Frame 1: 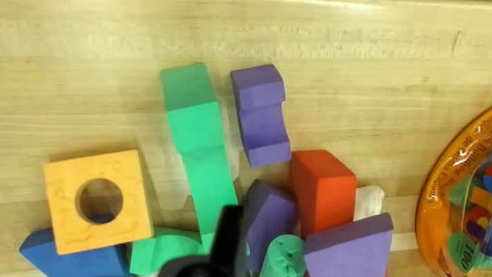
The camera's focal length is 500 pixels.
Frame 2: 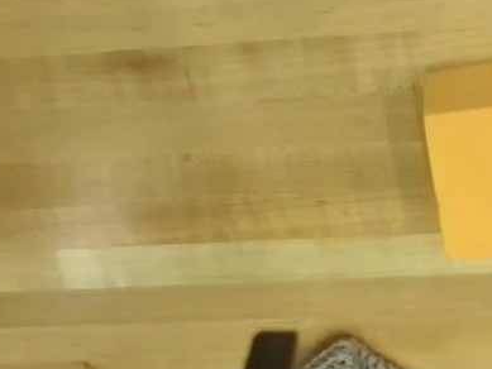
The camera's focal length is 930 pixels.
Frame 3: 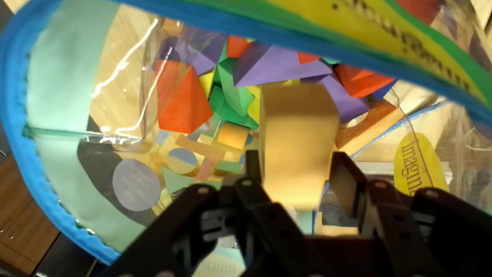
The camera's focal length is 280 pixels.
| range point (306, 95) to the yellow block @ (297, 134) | 2.4cm |
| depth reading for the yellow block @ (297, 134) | 13.7cm |
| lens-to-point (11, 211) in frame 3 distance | 229.4cm |
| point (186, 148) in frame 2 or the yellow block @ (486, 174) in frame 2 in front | the yellow block @ (486, 174) in frame 2 |
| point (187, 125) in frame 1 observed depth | 35.9cm |
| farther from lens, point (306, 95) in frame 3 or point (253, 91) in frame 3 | point (253, 91) in frame 3 |
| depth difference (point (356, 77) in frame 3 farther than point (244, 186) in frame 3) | 15.1cm |
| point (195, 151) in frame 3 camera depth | 36.8cm |
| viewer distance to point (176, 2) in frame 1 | 39.5cm |
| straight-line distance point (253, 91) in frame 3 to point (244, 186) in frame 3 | 21.1cm |
